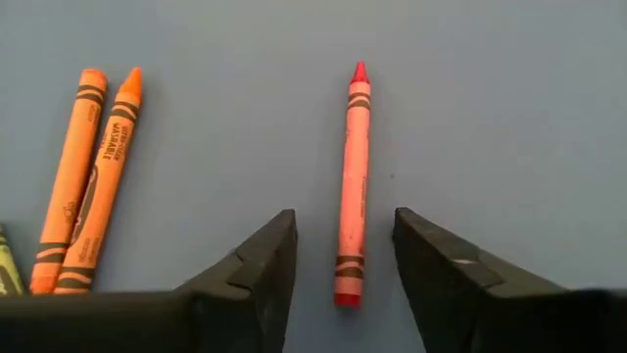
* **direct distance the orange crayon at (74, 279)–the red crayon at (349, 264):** 8.3cm
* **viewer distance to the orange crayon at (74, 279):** 9.5cm
